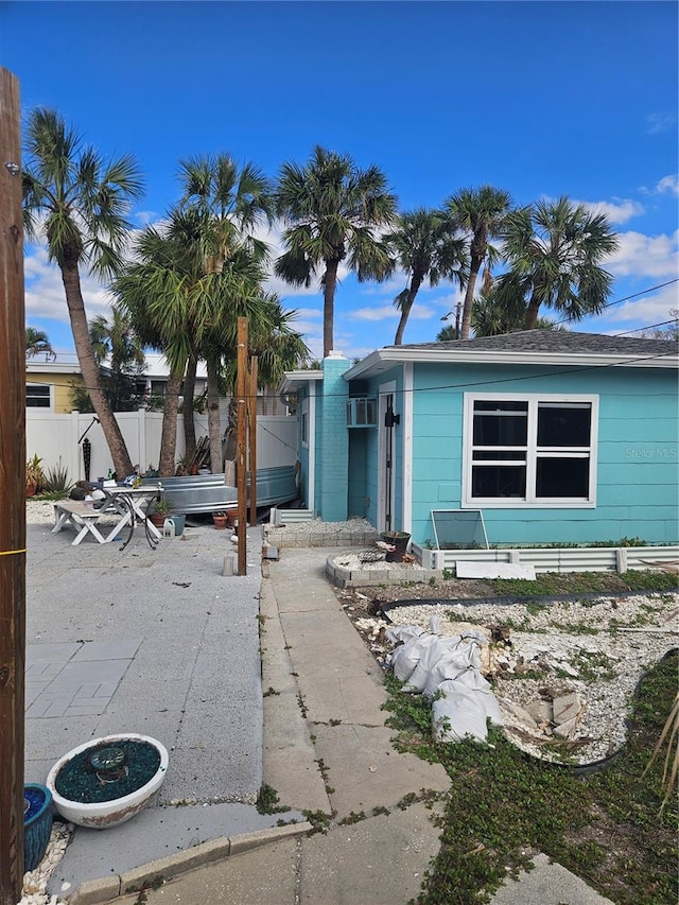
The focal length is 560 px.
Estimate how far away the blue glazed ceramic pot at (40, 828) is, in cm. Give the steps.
Edge pixels: (31, 783), (31, 871)
Real size ≈ 34.8 cm
Size in pixels = 871 − 783 = 88 px
Depth = focal length × real size / size in pixels = 560 × 34.8 / 88 = 221.5 cm
